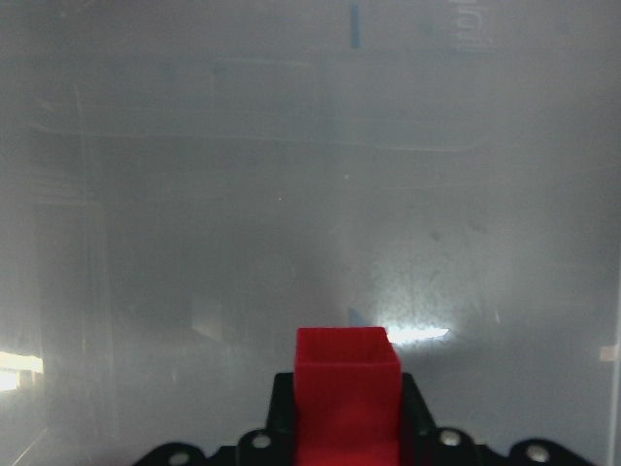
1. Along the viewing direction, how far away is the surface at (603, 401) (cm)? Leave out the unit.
20.8
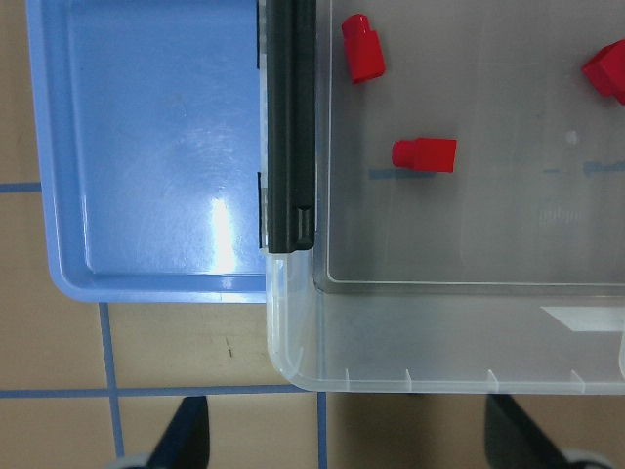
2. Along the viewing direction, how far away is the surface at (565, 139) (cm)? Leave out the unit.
46.4
